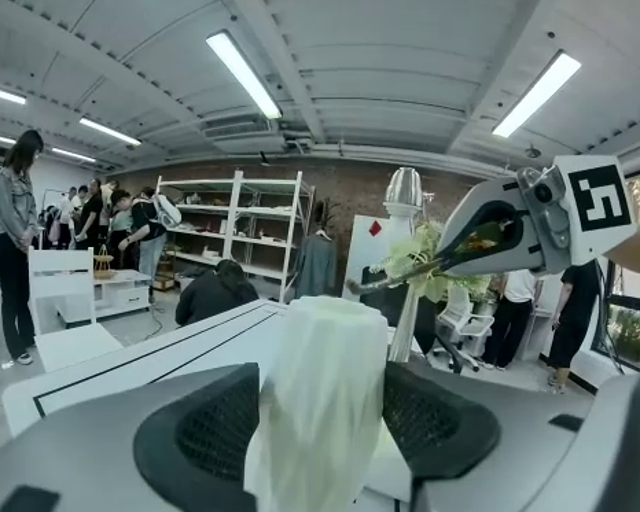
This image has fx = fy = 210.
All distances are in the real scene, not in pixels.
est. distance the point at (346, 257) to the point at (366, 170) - 1.4 m.
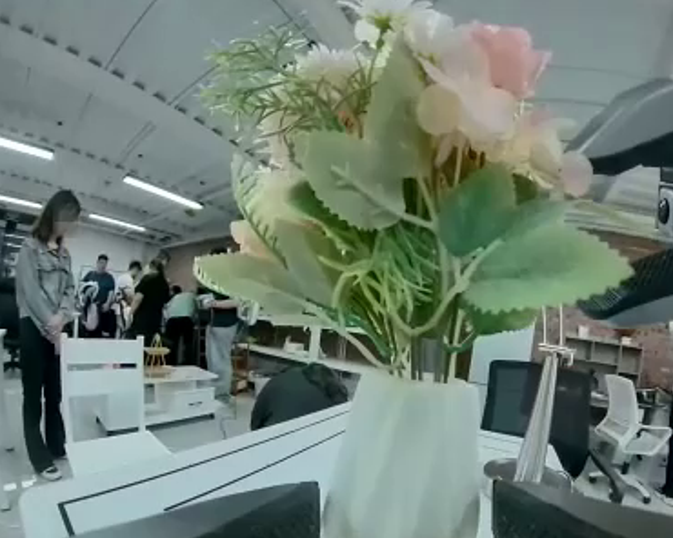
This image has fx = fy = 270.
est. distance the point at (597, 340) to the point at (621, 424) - 1.1 m.
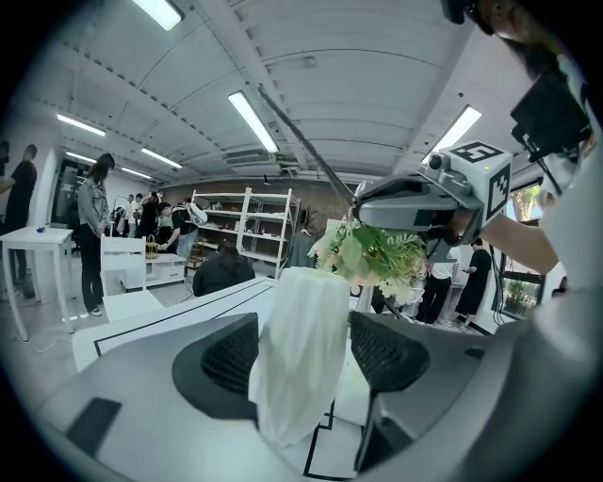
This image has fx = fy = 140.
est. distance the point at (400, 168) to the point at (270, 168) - 2.7 m.
